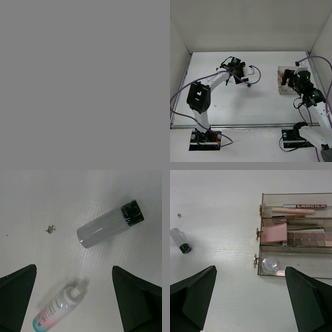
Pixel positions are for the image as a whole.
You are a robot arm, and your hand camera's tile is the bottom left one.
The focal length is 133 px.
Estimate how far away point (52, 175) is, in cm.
21.3
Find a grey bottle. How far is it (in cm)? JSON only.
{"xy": [106, 227], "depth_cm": 17.7}
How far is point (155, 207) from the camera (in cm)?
17.4
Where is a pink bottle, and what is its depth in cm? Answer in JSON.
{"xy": [57, 308], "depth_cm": 24.2}
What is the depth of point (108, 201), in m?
0.19
